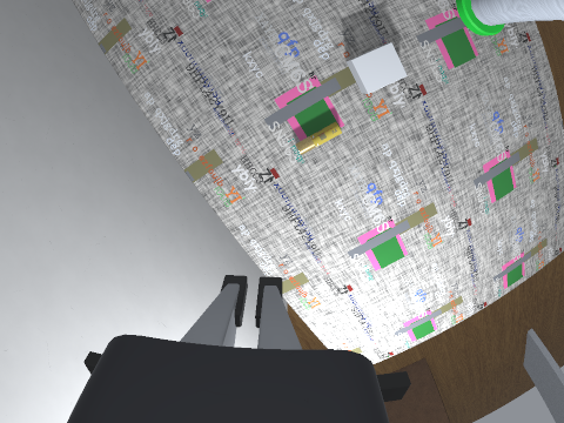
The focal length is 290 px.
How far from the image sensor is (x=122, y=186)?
0.556 m

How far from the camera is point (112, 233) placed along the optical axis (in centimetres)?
47.0

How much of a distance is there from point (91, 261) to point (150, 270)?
0.139 m

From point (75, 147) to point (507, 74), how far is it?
2.602ft

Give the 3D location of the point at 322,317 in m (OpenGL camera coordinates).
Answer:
(0.081, -0.212, -0.550)

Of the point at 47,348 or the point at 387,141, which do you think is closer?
the point at 47,348

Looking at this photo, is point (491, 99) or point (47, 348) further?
point (491, 99)

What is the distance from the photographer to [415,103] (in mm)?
378

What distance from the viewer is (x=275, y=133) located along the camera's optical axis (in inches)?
15.87

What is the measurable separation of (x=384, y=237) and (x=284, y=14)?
1.250ft

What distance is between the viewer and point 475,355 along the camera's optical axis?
188.2 centimetres

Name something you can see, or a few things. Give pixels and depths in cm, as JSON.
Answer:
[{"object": "battery", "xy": [319, 138], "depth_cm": 38.7}, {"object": "block", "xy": [376, 68], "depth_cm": 32.9}]

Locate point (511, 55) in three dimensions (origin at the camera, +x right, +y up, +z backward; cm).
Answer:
(38.1, 25.9, -32.8)

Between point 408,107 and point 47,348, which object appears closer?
point 47,348

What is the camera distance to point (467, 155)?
40.6 centimetres

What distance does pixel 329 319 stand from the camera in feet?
1.810

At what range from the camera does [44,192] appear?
357 mm

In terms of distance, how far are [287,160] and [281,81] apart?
0.114m
